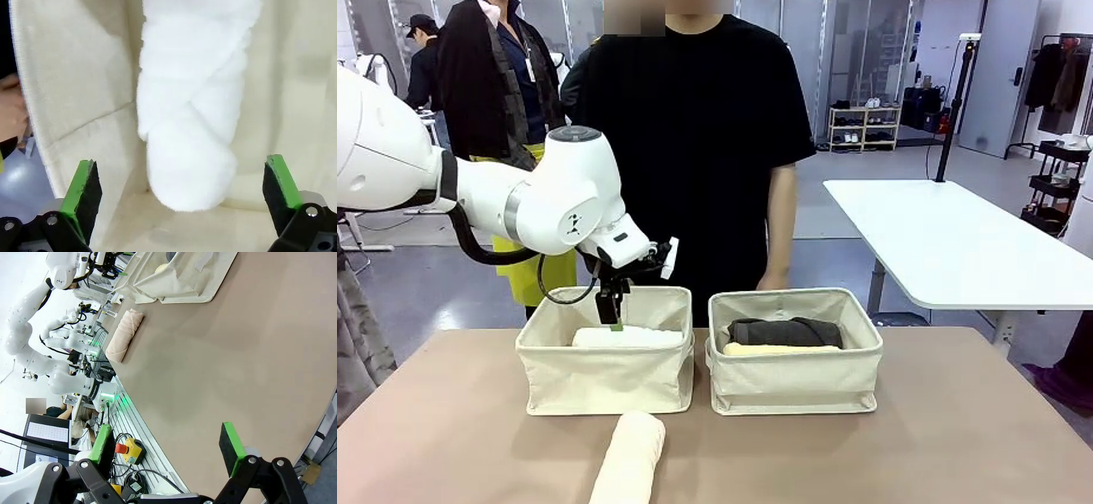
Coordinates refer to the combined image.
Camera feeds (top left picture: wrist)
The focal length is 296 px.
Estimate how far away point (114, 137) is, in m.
0.262
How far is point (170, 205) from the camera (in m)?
0.249
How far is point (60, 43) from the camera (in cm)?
19.2
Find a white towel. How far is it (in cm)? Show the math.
Pixel: (190, 86)
Edges: (138, 78), (244, 85)
Apparent size = sqrt((244 - 138)^2 + (85 - 78)^2) = 106 px
True size: about 8.0 cm
Distance from the camera = focal length * true size / apparent size = 296 * 8.0 / 106 = 22.3 cm
